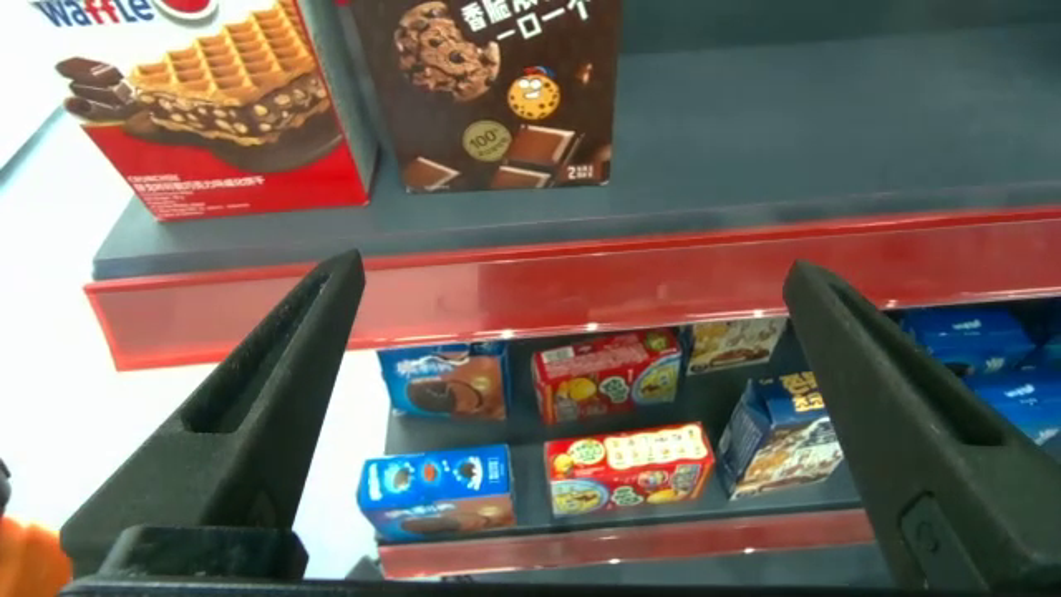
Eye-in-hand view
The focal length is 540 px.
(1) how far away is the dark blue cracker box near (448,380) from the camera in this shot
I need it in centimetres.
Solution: 54.1 cm
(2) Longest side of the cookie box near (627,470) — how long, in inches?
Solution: 5.6 in
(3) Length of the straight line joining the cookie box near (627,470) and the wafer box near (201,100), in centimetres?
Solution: 39.7 cm
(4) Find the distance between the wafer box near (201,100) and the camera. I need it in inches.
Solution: 7.4 in
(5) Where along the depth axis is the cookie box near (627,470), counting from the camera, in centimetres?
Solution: 46.0 cm
